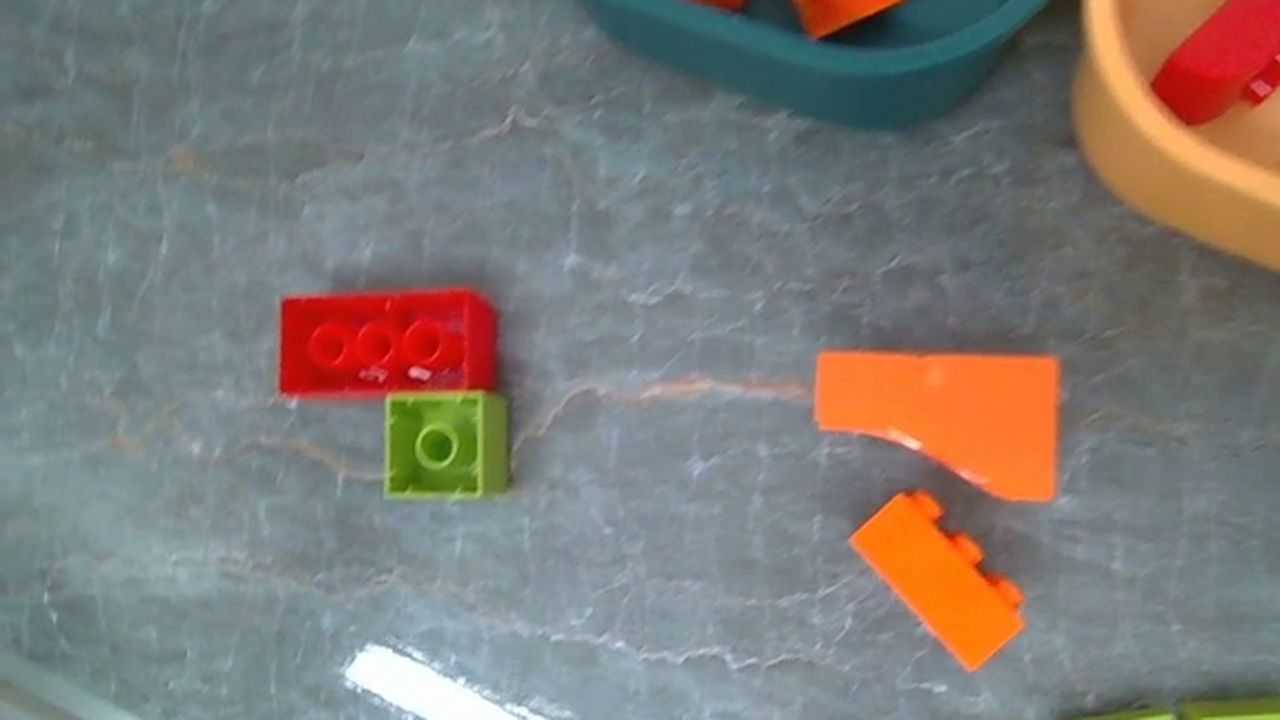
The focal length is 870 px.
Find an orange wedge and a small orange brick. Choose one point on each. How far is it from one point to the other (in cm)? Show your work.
Orange wedge: pixel (937, 417), depth ~ 23.3 cm
Small orange brick: pixel (937, 580), depth ~ 23.1 cm
Offset across the image ~ 4.3 cm
Depth offset = 23.3 - 23.1 = 0.2 cm
Straight-line distance = sqrt(offset across the image**2 + depth offset**2) = sqrt(4.3**2 + 0.2**2) = 4.3 cm
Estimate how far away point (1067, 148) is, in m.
0.260
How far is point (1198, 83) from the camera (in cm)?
22.7
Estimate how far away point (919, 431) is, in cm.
23.3
